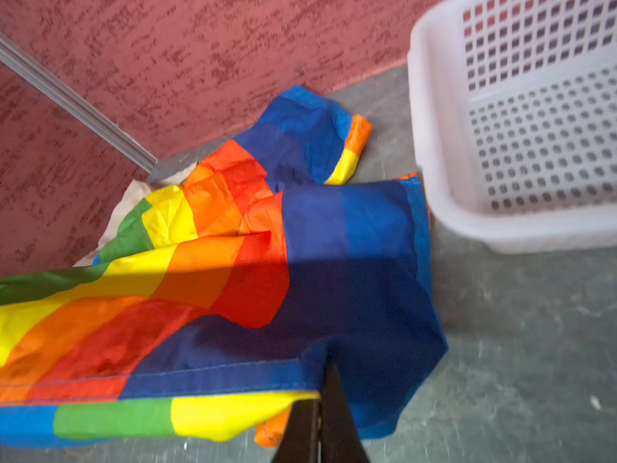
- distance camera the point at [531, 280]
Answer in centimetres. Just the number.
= 20.6
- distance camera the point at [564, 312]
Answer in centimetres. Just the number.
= 18.7
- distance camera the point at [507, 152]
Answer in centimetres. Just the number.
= 25.8
